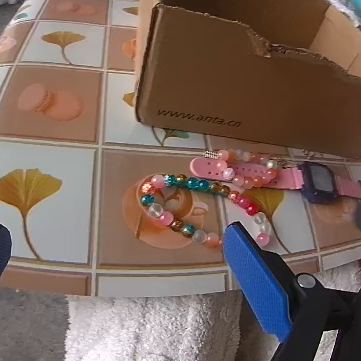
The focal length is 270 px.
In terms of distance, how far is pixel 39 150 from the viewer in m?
0.189

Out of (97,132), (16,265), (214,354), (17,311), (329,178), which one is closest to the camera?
(16,265)

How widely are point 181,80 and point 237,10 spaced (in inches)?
10.53

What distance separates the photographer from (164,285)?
0.564ft

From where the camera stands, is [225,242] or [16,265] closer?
[225,242]

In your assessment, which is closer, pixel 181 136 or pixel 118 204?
pixel 118 204

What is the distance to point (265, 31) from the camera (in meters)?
0.391

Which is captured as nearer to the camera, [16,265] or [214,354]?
[16,265]

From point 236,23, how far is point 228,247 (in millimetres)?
133

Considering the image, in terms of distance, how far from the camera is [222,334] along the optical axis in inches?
7.43

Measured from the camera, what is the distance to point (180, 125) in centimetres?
23.5

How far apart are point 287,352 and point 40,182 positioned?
7.24 inches

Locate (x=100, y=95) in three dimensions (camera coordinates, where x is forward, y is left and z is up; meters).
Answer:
(0.235, 0.074, 0.079)

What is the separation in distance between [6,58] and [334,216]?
0.384 metres

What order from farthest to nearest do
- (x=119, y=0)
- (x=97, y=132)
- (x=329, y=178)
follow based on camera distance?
(x=119, y=0), (x=329, y=178), (x=97, y=132)

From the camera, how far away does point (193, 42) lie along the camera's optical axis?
0.161 meters

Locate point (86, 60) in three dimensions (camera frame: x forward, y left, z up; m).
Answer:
(0.254, 0.096, 0.128)

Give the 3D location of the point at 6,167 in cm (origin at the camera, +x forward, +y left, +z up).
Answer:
(17.3, 12.9, 0.7)

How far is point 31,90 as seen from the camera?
0.213 meters

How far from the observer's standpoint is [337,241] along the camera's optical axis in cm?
23.3

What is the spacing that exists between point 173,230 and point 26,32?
0.933 feet

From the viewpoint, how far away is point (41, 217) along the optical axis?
16.6cm

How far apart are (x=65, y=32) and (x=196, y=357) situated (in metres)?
0.358
